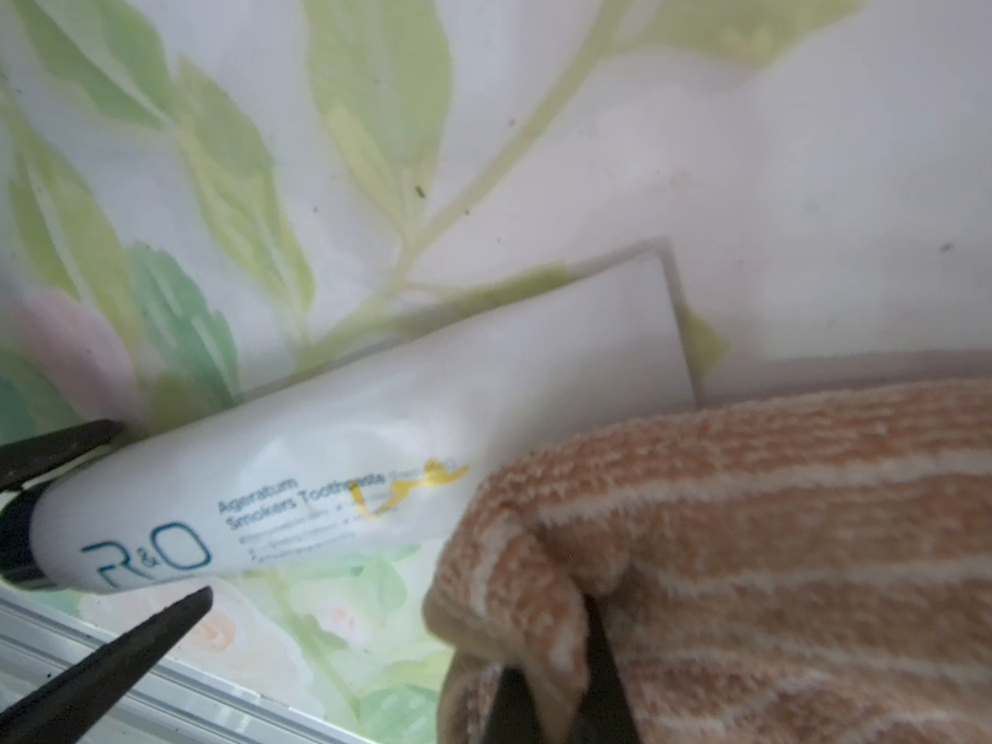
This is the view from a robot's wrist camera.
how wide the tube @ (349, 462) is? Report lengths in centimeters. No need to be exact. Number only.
4
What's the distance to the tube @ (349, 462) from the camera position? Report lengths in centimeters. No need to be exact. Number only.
11
